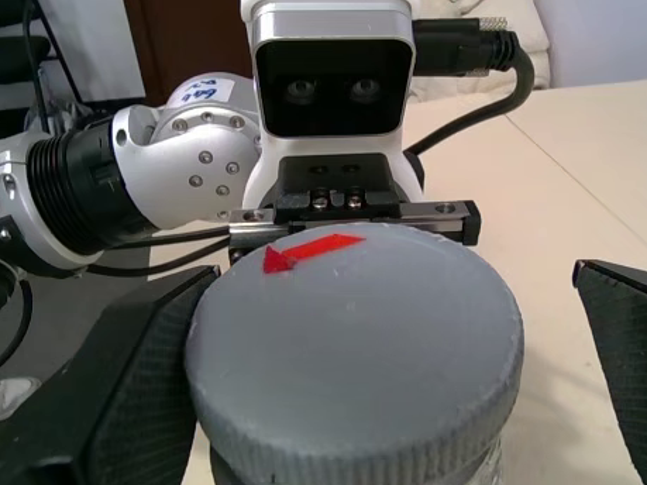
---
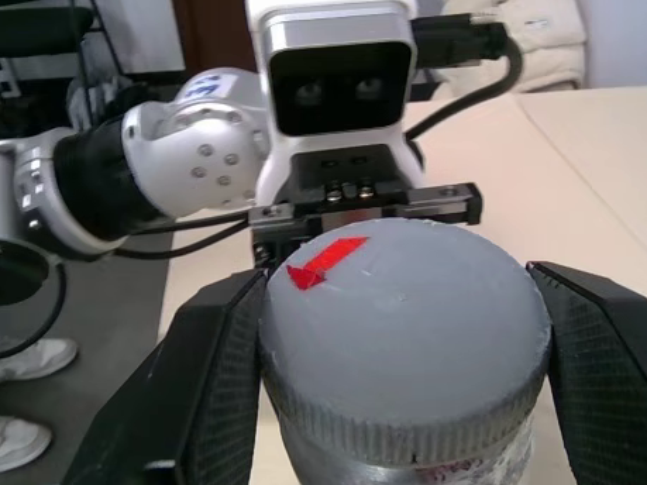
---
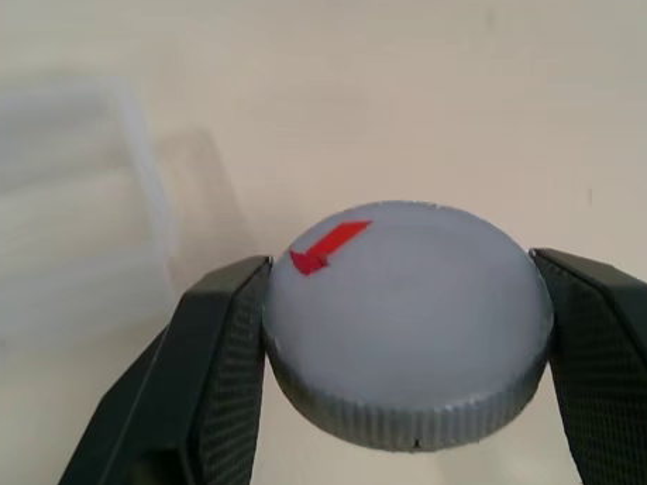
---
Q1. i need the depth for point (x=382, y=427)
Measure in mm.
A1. 77 mm

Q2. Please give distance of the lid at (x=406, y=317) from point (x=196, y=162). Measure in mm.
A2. 196 mm

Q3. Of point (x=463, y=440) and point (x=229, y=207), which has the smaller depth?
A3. Point (x=463, y=440)

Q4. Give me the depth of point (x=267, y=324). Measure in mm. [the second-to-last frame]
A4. 92 mm

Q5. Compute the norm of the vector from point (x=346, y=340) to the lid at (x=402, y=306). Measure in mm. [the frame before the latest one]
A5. 11 mm

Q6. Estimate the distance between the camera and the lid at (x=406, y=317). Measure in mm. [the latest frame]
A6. 86 mm

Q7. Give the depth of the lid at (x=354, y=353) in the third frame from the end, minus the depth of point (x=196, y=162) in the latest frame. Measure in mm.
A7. -186 mm

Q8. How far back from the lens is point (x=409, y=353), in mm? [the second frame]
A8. 82 mm

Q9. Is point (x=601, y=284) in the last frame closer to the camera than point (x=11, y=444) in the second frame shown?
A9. Yes

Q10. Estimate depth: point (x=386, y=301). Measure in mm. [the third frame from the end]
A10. 83 mm

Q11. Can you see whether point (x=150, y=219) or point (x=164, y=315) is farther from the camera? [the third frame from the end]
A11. Point (x=150, y=219)

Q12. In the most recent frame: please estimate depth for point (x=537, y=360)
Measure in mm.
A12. 83 mm

